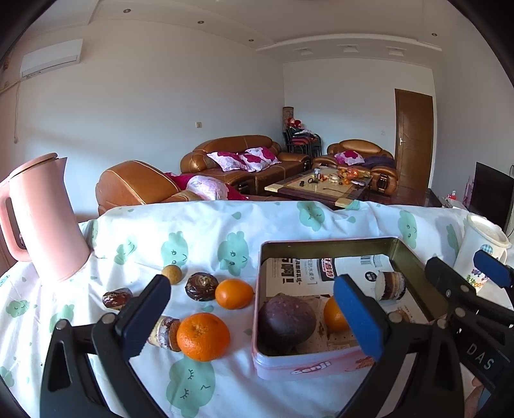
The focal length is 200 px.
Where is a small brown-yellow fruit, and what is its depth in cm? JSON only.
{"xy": [172, 272], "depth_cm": 23.2}
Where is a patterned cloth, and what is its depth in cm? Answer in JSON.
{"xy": [218, 238], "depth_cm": 27.9}
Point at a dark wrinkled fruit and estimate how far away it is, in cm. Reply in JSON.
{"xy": [200, 286], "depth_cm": 21.0}
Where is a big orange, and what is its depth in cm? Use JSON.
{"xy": [202, 334], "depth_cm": 13.8}
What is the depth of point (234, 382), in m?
0.12
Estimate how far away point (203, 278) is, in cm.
21.6
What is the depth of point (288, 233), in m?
0.27
